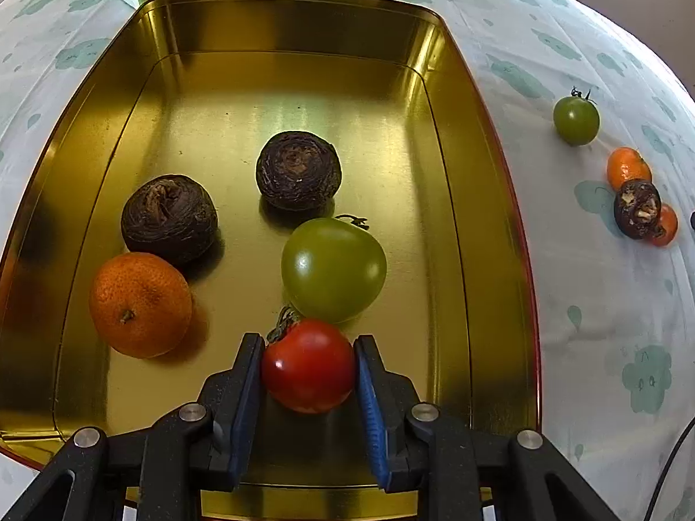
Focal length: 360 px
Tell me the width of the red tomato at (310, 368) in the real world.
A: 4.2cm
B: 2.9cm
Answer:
B
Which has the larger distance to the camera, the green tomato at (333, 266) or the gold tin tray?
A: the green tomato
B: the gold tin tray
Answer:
B
